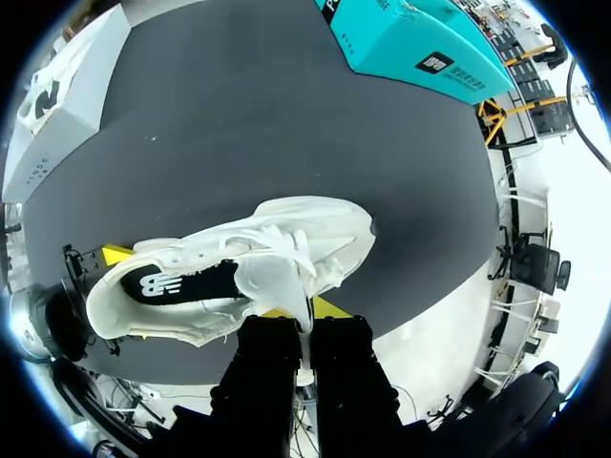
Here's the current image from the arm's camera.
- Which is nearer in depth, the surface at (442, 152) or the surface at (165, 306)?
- Closer: the surface at (165, 306)
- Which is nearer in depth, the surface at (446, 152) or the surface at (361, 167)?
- Closer: the surface at (361, 167)
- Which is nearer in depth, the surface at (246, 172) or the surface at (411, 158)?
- Closer: the surface at (246, 172)
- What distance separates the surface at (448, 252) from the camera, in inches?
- Approximately 11.7 in.
